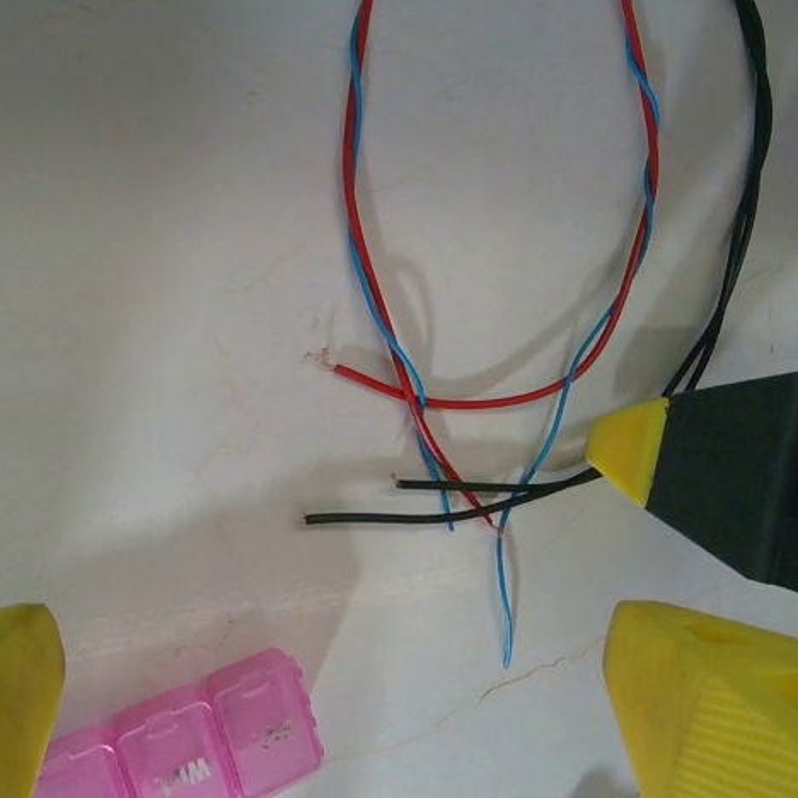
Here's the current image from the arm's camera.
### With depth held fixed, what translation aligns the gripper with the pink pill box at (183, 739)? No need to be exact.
You'd go 42 millimeters left and 105 millimeters down.

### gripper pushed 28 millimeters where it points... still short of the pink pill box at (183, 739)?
Yes

